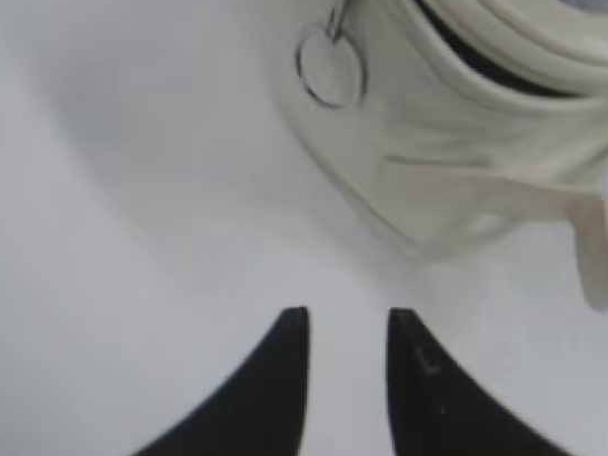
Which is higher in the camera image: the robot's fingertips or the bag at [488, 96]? the bag at [488, 96]
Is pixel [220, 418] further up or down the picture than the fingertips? down
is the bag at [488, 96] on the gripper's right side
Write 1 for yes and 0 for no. 1
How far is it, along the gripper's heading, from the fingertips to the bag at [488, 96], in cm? 5.7 cm
